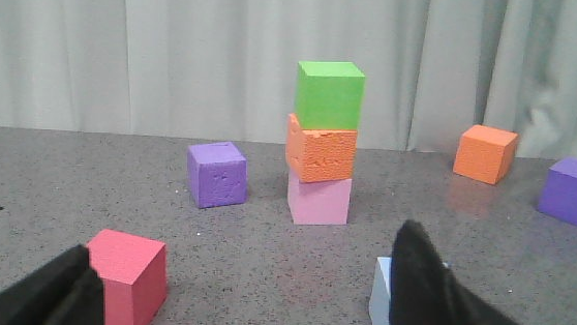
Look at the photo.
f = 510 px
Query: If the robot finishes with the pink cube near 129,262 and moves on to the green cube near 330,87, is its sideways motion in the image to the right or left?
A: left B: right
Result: B
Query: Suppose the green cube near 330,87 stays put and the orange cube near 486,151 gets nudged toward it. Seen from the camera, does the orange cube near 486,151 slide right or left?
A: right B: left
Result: B
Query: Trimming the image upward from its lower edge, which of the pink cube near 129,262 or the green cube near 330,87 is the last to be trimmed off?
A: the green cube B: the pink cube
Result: A
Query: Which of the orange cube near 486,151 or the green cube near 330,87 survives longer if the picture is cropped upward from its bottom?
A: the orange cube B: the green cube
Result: B
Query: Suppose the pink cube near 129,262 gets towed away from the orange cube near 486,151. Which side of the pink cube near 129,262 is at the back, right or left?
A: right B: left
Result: A
